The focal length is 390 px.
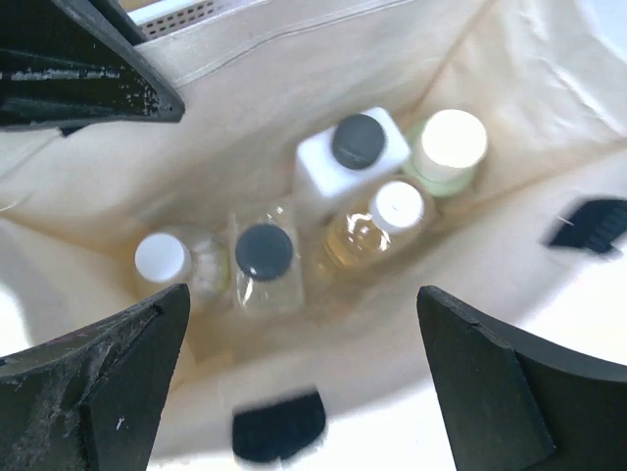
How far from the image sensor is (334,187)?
0.263 metres

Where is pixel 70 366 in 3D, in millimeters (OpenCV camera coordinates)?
(-49, 26, 77)

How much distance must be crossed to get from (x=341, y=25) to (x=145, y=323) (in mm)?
193

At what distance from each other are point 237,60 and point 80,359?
173 mm

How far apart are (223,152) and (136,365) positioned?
185 mm

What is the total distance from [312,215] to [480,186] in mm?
137

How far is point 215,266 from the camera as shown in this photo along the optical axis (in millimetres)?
291

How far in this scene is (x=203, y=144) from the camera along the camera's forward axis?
0.804 feet

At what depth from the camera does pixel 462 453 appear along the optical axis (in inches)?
4.18

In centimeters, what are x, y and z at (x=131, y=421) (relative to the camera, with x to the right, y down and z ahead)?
(-4.9, 4.9, 10.2)

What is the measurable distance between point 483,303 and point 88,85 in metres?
0.214

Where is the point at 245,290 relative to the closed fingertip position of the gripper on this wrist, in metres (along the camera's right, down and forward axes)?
(-0.039, 0.013, 0.094)

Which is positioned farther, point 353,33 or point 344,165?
point 344,165

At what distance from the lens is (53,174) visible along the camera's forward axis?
0.198 metres

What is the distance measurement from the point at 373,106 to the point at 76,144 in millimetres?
207

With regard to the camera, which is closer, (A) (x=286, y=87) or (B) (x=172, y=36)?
(B) (x=172, y=36)

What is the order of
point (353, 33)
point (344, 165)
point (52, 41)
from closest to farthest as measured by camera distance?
point (52, 41), point (353, 33), point (344, 165)

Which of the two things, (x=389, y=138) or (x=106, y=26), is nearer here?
(x=106, y=26)

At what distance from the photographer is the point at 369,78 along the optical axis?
0.273m

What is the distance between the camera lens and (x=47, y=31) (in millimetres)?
134

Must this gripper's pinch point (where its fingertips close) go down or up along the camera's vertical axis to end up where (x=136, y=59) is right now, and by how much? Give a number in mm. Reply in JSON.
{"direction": "up", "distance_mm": 95}

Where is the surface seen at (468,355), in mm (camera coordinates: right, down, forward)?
(41, 31, 101)

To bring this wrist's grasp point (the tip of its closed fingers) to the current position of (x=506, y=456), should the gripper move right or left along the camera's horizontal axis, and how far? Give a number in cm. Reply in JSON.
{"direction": "right", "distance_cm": 4.6}

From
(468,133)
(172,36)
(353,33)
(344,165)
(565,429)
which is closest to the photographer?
(565,429)

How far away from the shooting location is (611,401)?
0.054 m

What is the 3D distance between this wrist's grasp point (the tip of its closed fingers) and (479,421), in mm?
75

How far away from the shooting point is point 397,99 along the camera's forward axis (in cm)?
30.8
